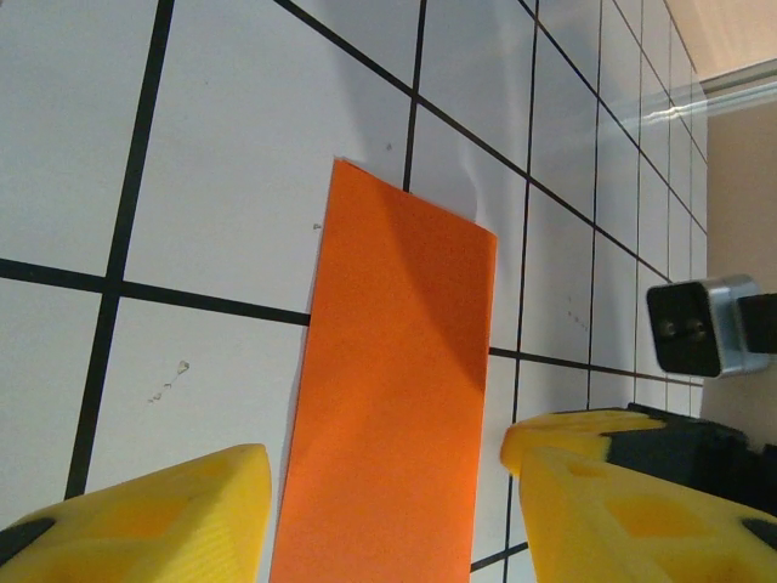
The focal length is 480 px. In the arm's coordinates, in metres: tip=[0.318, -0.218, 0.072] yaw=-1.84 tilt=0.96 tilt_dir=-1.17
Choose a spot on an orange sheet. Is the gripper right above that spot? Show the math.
Orange sheet: pixel (379, 509)
Where the gripper would land: (227, 426)
Gap right in the image ~ 0.063 m
Gap up in the image ~ -0.040 m
Image right, in the arm's axes = (cos(yaw), sin(yaw)) = (cos(-1.84), sin(-1.84)) = (-0.266, -0.964)
Image up, in the arm's axes = (-sin(yaw), cos(yaw)) = (0.964, -0.266)
Move = gap right * image right + gap up * image up = 0.063 * (-0.266, -0.964) + (-0.040) * (0.964, -0.266) = (-0.055, -0.050) m
New position = tip + move = (0.318, -0.218) + (-0.055, -0.050) = (0.263, -0.268) m
Distance to move = sqrt((-0.055)**2 + (-0.050)**2) = 0.074 m
Lined up (within 0.02 m)? 0.074 >= 0.02, so no
